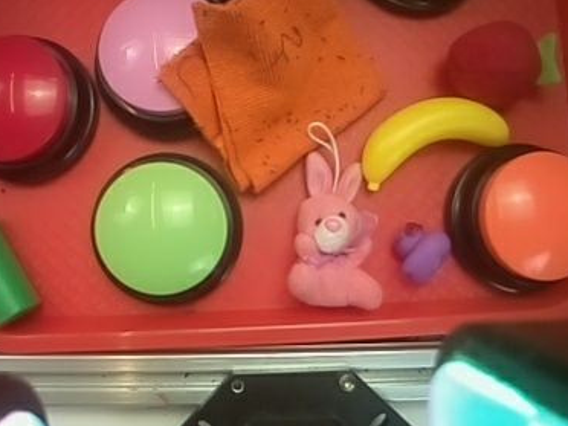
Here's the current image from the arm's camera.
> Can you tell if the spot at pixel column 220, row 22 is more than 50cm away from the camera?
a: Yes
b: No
b: No
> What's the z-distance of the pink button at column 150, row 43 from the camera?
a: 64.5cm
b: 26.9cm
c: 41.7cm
b: 26.9cm
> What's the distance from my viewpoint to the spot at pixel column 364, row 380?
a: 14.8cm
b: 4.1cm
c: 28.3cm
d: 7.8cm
c: 28.3cm
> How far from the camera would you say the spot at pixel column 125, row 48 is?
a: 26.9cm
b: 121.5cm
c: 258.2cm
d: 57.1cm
a: 26.9cm
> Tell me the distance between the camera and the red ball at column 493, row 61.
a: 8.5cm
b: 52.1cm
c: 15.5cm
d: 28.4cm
d: 28.4cm
